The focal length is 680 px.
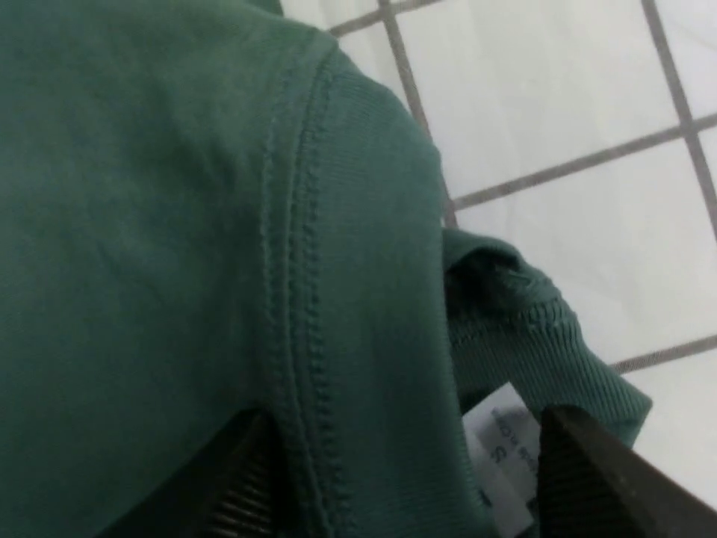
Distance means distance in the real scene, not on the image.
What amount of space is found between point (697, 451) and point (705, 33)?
3.22 inches

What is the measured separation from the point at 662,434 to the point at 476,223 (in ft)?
0.18

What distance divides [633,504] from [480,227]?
0.07 m

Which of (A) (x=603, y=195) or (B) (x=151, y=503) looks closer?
(B) (x=151, y=503)

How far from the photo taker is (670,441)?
132 mm

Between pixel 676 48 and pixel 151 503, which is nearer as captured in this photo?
pixel 151 503

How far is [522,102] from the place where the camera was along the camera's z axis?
0.14 metres

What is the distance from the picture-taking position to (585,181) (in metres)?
0.13

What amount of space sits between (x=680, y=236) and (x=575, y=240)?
0.02m

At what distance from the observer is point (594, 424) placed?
105mm

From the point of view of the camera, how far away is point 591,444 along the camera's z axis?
97mm

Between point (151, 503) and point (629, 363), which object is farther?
point (629, 363)

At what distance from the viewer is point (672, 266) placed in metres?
0.13

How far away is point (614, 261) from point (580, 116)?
0.03m

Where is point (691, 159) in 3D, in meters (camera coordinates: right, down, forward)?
(0.065, -0.021, 0.131)

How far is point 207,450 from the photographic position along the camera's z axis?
0.327 feet

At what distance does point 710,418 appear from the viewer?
0.429ft

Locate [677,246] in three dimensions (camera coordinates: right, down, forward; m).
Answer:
(0.063, -0.004, 0.131)

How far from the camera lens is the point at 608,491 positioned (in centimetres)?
8.5

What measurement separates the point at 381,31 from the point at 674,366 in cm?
8.9

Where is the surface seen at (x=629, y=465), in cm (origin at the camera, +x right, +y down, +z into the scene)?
(3.7, 2.7, 9.1)
